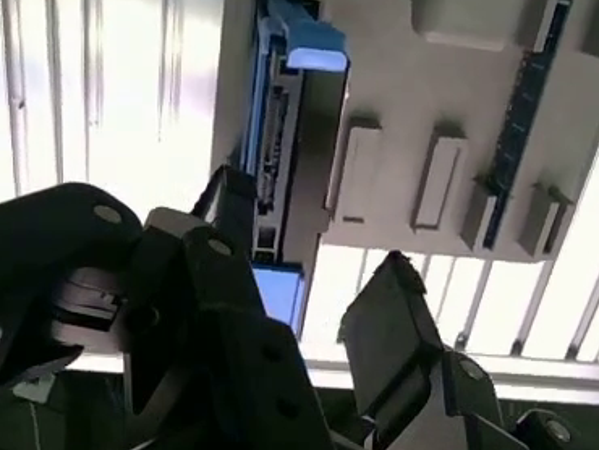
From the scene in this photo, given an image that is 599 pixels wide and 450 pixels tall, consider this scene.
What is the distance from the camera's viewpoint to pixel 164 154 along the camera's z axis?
356mm

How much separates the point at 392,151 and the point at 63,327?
0.28m

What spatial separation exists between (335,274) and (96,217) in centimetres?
29.8

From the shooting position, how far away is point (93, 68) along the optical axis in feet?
1.10

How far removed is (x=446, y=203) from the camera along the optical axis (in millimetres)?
363

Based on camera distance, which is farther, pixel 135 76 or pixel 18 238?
pixel 135 76

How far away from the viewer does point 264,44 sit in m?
0.22

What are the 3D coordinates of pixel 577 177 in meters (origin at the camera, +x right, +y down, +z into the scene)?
(0.158, -0.027, 0.376)

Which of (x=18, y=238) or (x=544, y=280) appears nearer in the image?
(x=18, y=238)

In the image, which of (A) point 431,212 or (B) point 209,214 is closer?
(B) point 209,214

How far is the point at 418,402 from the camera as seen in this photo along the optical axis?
12.2cm

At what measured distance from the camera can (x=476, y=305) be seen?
416 mm

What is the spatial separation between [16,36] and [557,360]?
0.39 meters

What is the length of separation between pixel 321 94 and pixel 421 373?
0.10m

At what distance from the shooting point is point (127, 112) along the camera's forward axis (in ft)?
1.13

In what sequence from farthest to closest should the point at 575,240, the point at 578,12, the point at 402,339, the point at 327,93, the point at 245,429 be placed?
the point at 575,240
the point at 578,12
the point at 327,93
the point at 402,339
the point at 245,429

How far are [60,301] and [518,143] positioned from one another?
28.8 centimetres

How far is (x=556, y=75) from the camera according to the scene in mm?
348

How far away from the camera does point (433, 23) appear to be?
198mm

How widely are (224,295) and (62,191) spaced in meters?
0.03

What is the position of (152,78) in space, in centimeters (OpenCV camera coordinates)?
(-7.7, -7.6, 33.9)

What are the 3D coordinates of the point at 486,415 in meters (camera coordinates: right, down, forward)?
(0.033, 0.034, 0.113)

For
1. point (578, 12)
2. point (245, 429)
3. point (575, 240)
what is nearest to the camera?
point (245, 429)
